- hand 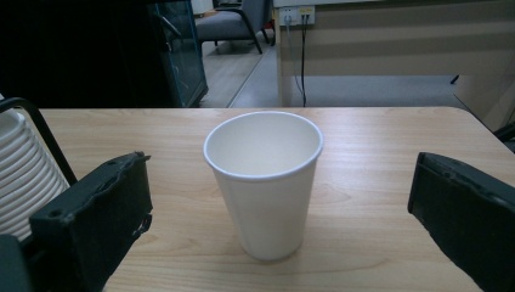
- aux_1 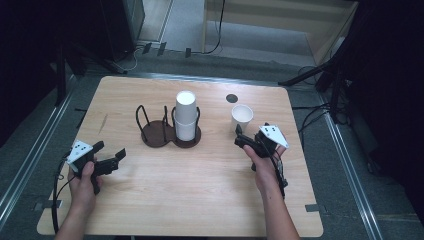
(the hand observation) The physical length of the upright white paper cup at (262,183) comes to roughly 10.1 cm.
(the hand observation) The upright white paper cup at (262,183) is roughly 6.1 cm across.
